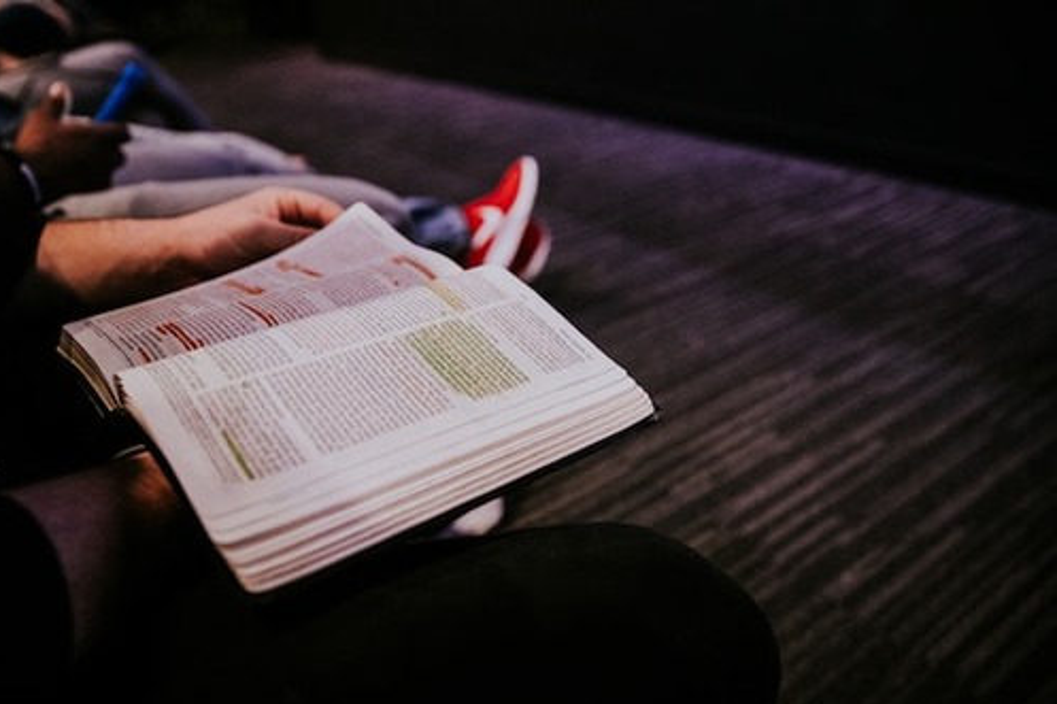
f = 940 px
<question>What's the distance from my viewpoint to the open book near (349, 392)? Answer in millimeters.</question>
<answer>567mm or so.</answer>
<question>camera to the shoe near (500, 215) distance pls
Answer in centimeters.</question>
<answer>Somewhere near 127.2cm.</answer>
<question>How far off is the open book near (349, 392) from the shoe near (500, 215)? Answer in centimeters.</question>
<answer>I'd say 75.3cm.</answer>
